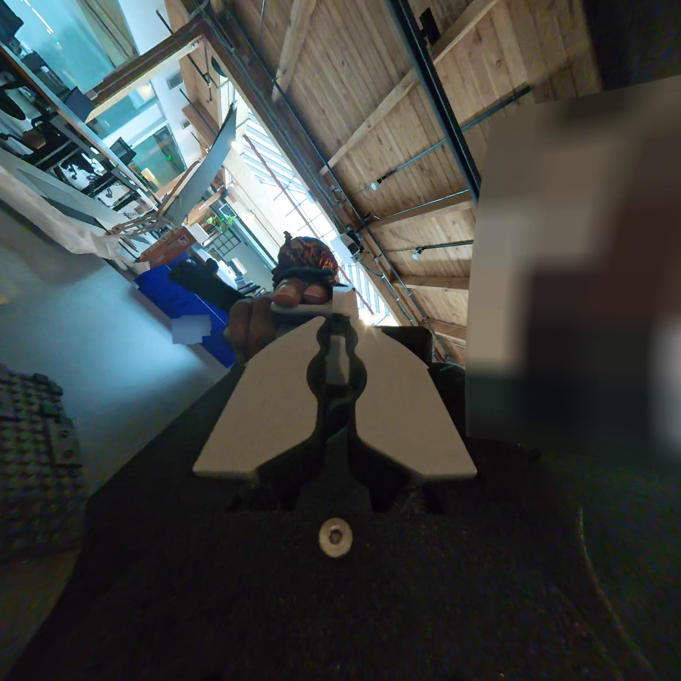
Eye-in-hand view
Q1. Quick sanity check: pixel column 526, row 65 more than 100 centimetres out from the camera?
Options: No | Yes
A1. Yes

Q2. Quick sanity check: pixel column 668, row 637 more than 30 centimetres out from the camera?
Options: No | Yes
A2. No

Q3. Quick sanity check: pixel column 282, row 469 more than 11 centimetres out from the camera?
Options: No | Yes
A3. No

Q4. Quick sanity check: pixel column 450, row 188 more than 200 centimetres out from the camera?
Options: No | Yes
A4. Yes

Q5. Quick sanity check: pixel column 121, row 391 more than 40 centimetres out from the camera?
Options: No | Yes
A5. No

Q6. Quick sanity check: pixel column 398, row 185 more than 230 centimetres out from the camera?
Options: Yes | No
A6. Yes

